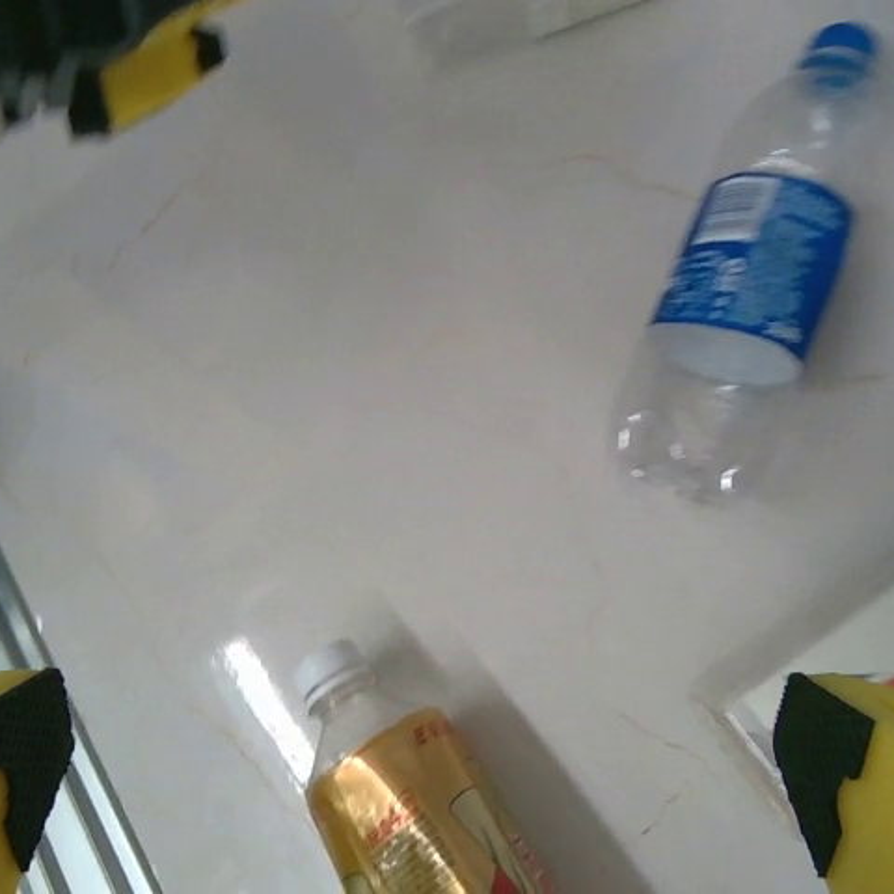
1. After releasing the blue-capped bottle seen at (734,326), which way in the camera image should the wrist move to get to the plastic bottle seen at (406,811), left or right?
left
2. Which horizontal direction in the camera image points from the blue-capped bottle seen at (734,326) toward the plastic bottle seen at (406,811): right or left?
left
